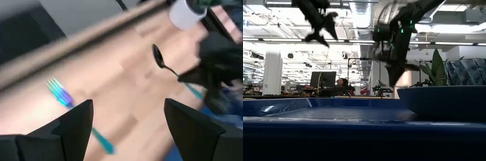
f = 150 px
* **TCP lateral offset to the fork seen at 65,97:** 12.0 centimetres left
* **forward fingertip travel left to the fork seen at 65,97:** 20.1 centimetres
